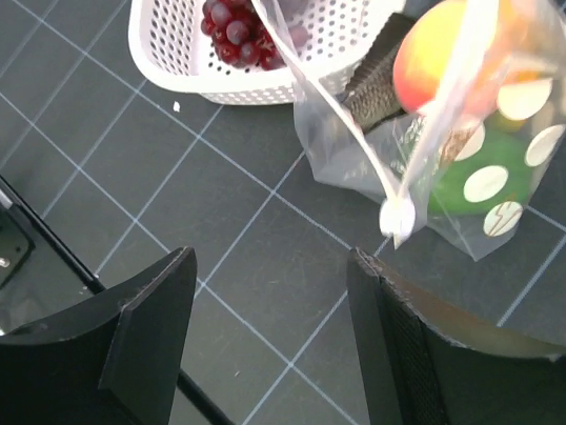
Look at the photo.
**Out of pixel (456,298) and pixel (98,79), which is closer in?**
pixel (456,298)

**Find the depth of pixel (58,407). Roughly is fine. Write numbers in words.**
six centimetres

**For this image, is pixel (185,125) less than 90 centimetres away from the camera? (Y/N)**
Y

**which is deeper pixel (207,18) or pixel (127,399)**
pixel (207,18)

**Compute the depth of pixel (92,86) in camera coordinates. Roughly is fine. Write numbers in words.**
forty-eight centimetres

